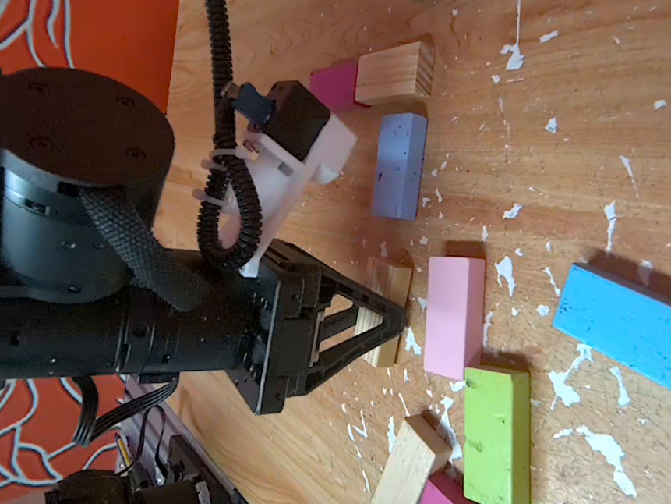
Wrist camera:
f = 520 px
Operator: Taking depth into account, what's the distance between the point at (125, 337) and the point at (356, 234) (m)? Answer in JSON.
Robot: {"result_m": 0.183}
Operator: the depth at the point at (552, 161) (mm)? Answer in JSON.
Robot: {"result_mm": 252}
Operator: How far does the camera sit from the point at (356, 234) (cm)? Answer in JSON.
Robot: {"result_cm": 37.5}
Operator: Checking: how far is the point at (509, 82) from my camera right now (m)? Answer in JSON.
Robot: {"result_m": 0.277}
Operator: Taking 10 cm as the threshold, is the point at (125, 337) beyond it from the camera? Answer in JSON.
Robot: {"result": true}
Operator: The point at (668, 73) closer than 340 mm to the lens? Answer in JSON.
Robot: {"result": true}
